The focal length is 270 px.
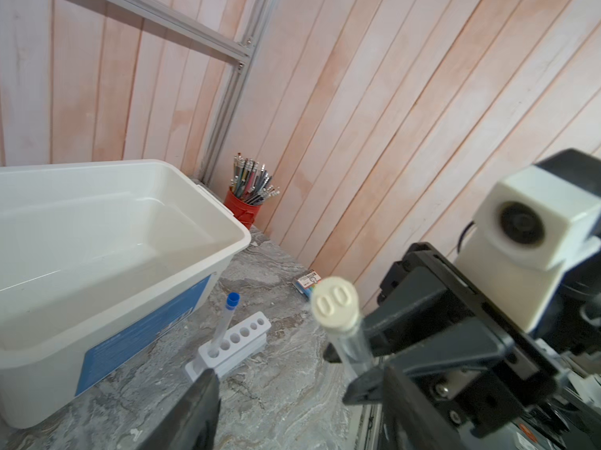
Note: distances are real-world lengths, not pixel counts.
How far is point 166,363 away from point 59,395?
0.454 ft

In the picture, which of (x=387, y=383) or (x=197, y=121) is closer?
(x=387, y=383)

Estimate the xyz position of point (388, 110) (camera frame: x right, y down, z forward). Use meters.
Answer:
(0.219, -0.268, 0.668)

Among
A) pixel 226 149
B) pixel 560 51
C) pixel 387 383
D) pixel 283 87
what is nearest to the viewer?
pixel 387 383

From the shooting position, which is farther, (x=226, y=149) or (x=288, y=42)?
(x=226, y=149)

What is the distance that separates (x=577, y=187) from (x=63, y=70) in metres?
0.649

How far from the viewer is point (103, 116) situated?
21.09 inches

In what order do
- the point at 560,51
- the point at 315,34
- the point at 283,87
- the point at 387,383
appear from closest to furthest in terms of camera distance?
1. the point at 387,383
2. the point at 560,51
3. the point at 315,34
4. the point at 283,87

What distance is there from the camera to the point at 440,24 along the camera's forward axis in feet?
1.942

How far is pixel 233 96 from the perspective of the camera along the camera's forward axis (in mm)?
780

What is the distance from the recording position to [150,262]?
0.521 metres

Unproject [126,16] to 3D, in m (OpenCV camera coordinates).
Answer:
(-0.310, -0.349, 0.479)

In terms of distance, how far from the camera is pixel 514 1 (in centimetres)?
54.0

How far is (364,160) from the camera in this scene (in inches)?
28.24

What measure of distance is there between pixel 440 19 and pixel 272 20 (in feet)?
1.346

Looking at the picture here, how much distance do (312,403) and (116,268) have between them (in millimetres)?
419

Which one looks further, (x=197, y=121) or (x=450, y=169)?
(x=197, y=121)

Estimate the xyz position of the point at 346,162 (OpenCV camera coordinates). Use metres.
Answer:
(0.127, -0.160, 0.735)

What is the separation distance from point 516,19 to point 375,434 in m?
0.811

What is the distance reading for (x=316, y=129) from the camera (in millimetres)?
742

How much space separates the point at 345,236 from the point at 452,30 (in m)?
0.517

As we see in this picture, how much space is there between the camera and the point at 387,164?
699 millimetres

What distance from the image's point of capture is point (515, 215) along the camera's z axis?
11.6 cm
